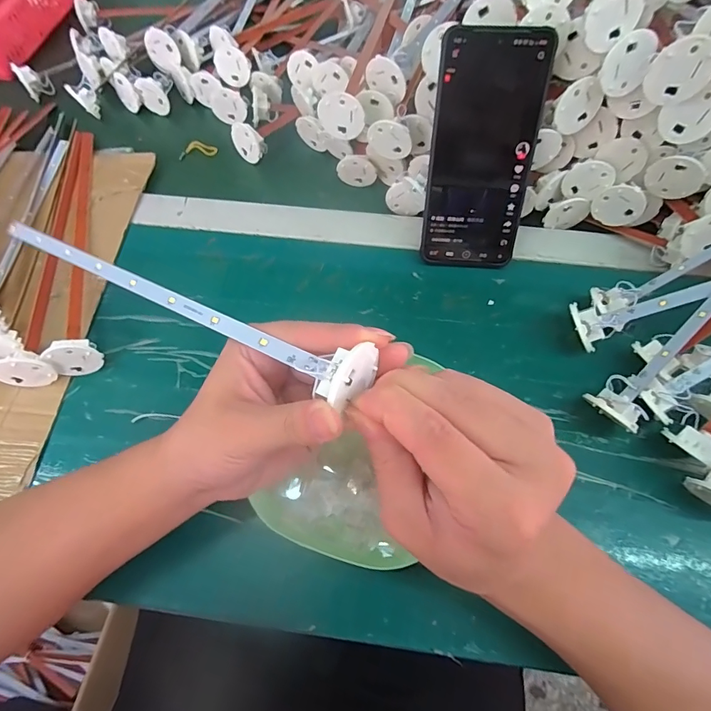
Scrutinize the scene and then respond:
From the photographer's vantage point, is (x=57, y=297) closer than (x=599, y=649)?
No

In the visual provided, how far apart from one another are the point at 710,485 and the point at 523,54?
309mm

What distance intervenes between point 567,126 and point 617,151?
2.20 inches

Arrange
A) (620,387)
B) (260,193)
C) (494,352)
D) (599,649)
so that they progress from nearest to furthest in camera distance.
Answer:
(599,649) < (620,387) < (494,352) < (260,193)

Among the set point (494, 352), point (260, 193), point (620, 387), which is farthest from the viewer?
point (260, 193)

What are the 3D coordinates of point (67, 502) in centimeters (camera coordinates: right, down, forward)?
(-15.6, 7.9, 22.7)

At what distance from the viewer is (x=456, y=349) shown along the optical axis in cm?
33.9

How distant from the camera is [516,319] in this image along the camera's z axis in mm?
343

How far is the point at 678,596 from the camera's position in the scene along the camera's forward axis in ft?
0.865

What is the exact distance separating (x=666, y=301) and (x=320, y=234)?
278 mm

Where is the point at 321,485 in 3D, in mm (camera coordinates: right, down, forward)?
(-23, 89, 286)

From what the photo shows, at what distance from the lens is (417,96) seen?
34.8cm

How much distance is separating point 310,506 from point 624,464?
22.3cm

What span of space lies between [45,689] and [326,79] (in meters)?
1.109

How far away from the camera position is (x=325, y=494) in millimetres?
285

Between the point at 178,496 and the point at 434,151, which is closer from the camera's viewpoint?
the point at 178,496

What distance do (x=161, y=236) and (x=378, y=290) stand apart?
207 millimetres

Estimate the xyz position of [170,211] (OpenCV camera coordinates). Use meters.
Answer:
(-0.177, -0.137, 0.401)

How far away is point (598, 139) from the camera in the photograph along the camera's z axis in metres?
0.348

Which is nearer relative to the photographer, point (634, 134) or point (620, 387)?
point (620, 387)

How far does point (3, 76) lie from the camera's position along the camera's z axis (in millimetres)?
494

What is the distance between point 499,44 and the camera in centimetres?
28.6

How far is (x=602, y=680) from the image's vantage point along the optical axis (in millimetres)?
190
